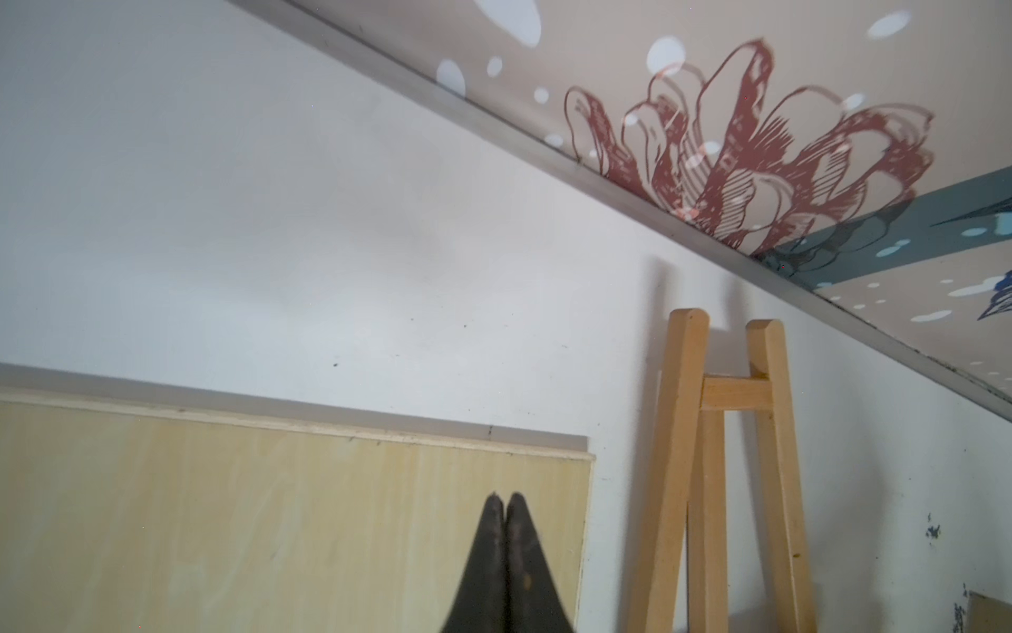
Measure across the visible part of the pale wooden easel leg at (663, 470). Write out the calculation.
Real size ≈ 2.2 cm
Endpoints: (649, 469), (690, 474)
Size in pixels = √((690 - 649)² + (474 - 469)²) = 41 px
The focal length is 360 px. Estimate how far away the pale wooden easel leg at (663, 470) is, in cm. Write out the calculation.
Depth = focal length · real size / size in pixels = 360 · 2.2 / 41 = 19.3 cm
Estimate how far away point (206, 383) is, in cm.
14.3
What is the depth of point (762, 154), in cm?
21.8
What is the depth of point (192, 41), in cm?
15.4
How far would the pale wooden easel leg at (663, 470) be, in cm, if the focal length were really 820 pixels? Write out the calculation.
Depth = focal length · real size / size in pixels = 820 · 2.2 / 41 = 44.0 cm
